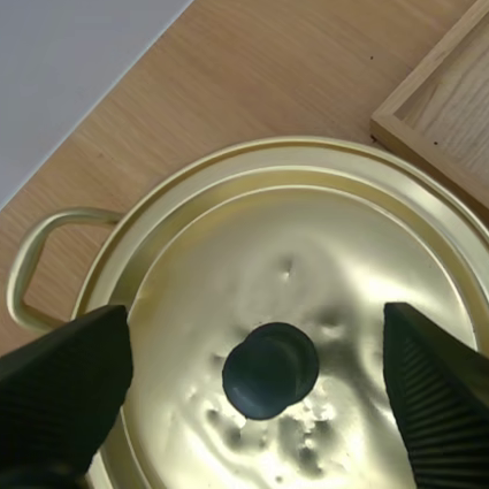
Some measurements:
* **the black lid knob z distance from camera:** 131 millimetres
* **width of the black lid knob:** 33 millimetres
